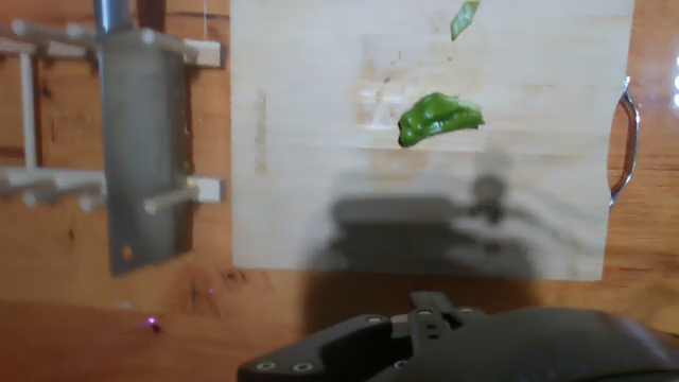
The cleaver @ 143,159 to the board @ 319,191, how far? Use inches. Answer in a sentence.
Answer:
The straight-line distance between the cleaver @ 143,159 and the board @ 319,191 is 5.7 in.
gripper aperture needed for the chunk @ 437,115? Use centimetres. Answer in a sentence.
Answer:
In reality, the chunk @ 437,115 is 3.4 cm wide.
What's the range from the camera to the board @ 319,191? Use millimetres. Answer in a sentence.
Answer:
From the lens, the board @ 319,191 is about 424 mm away.
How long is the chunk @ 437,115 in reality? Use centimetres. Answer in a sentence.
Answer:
Taking its longest dimension, the chunk @ 437,115 measures about 6.4 cm.
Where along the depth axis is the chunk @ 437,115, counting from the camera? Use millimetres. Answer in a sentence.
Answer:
The chunk @ 437,115 lies at roughly 390 mm from the camera.
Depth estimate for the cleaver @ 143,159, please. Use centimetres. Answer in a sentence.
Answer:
The distance between the lens and the cleaver @ 143,159 is 37.3 cm.
